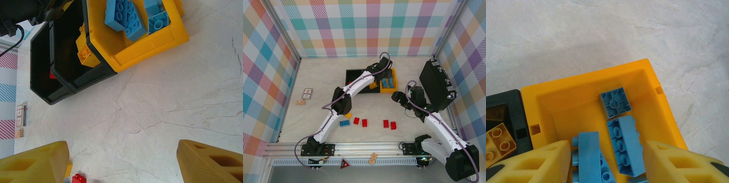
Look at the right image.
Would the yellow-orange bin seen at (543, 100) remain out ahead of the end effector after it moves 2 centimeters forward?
yep
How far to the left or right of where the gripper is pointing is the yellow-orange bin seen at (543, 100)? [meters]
0.055 meters to the left
